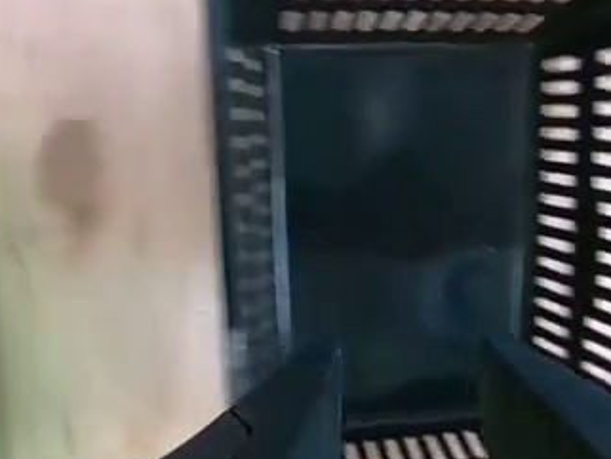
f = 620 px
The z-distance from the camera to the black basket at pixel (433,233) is 0.205 m.
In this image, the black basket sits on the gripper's right.
